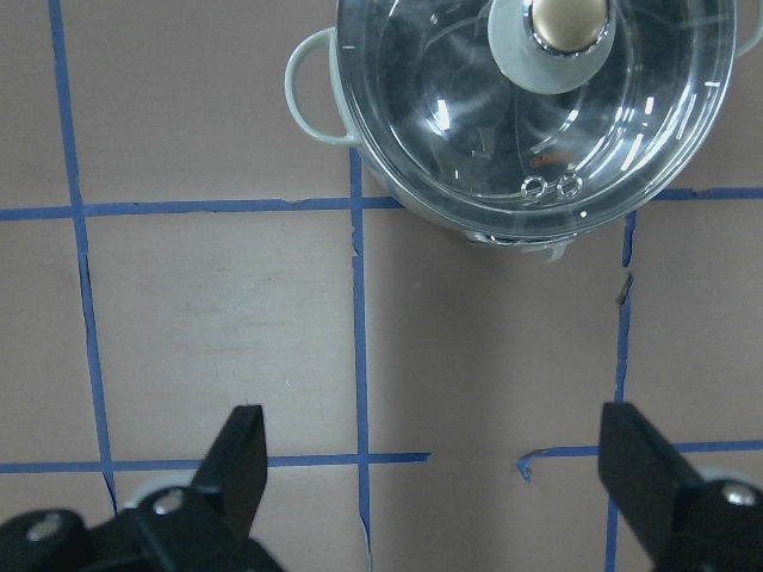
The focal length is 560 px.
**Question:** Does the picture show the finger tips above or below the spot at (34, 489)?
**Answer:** above

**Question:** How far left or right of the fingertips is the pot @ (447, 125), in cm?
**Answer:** 2.4 right

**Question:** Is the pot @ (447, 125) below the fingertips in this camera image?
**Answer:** no

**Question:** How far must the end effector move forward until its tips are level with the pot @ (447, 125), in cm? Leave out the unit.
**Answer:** 28.1

